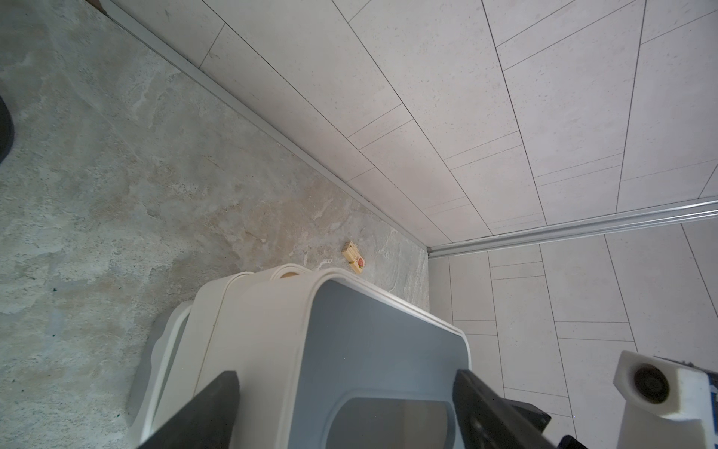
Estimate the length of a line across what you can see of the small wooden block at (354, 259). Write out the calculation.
Physical span ≈ 6.8 cm
Endpoints: (345, 244), (362, 271)
Span in pixels = sqrt((362 - 345)^2 + (271 - 244)^2) = 32 px
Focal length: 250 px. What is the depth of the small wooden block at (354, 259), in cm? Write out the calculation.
Depth = focal length * physical span / span in pixels = 250 * 6.8 / 32 = 53.1 cm
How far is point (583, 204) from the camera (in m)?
0.578
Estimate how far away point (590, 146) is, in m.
0.432
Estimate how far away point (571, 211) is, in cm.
60.5
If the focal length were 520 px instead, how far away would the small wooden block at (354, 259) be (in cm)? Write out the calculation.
Depth = focal length * physical span / span in pixels = 520 * 6.8 / 32 = 110.5 cm
